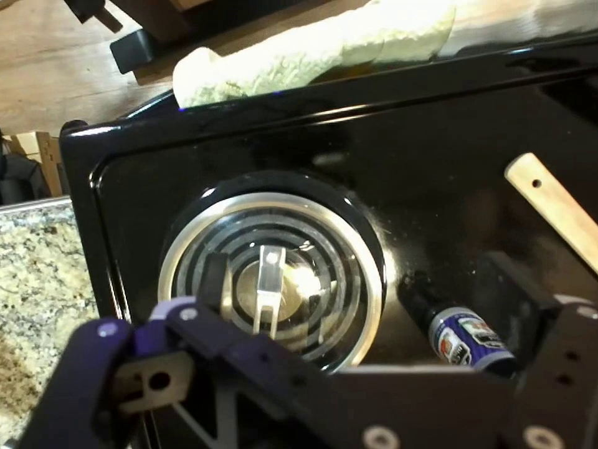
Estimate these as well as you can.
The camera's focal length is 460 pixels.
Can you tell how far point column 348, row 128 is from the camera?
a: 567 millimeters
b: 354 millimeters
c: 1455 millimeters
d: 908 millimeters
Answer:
b
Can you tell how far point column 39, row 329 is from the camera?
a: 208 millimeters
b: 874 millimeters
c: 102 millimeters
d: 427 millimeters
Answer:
d
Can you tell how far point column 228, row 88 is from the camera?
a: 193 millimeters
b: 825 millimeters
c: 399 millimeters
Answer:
c
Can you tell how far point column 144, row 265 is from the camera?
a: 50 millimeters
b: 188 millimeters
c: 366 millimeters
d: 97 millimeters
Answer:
c
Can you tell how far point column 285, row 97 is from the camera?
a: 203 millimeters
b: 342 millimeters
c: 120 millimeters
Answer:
b
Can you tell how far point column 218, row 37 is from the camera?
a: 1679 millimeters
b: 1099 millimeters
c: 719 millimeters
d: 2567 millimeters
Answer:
b
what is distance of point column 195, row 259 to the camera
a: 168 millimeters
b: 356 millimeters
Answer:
b
